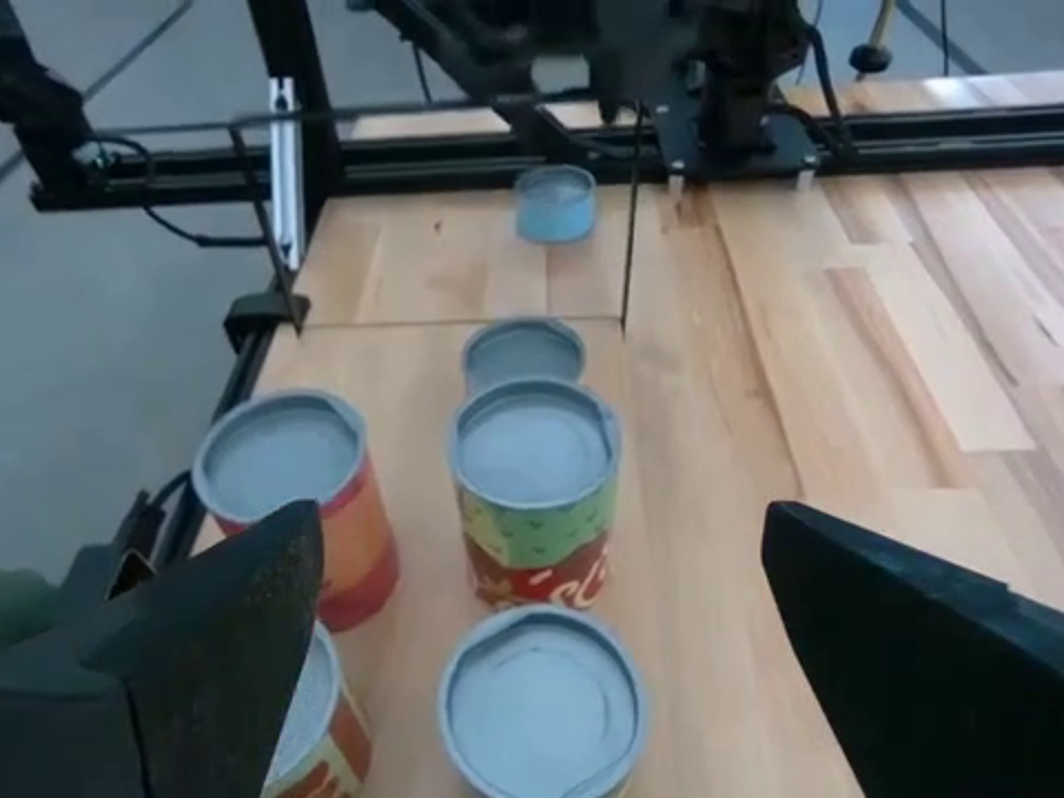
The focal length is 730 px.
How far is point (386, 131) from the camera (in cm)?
71.3
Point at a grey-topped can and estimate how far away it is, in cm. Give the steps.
Position in the image: (544, 701)
Opposite edges: (437, 701), (648, 701)
Apparent size = 648 - 437 = 211 px
Actual size ≈ 6.6 cm
Distance = focal length * actual size / apparent size = 730 * 6.6 / 211 = 22.8 cm
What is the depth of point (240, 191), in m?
0.65
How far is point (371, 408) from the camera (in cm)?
45.3
